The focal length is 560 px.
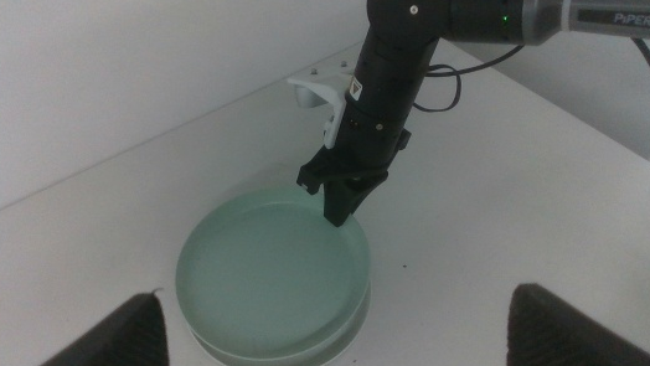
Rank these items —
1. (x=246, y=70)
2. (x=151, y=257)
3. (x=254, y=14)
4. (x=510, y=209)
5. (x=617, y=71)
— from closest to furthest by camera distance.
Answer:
(x=151, y=257) < (x=510, y=209) < (x=254, y=14) < (x=246, y=70) < (x=617, y=71)

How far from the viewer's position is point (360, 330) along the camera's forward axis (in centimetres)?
54.8

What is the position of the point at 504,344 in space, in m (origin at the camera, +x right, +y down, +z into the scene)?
(0.172, 0.155, 0.540)

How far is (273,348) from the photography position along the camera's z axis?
533mm

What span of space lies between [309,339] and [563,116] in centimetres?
47.9

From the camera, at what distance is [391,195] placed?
0.667m

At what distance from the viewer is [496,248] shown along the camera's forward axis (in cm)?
61.6

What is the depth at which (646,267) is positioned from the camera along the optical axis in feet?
1.979

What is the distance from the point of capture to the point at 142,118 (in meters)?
0.701

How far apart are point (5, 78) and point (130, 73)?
0.435ft

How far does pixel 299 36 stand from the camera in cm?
80.0

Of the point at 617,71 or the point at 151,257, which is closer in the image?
the point at 151,257

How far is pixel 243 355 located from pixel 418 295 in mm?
185

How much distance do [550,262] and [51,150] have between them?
22.38 inches

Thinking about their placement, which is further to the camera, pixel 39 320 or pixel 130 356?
pixel 39 320

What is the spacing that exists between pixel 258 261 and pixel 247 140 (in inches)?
7.54

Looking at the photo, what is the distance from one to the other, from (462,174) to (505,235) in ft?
0.328

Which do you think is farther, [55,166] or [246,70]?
[246,70]

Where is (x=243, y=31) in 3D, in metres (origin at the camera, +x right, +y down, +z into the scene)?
(-0.105, -0.195, 0.726)

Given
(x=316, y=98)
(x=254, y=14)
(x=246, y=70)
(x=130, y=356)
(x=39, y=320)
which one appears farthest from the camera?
(x=246, y=70)

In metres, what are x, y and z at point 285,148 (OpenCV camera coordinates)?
(-0.050, -0.045, 0.721)

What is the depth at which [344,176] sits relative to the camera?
0.535 metres

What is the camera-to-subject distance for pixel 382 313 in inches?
22.11
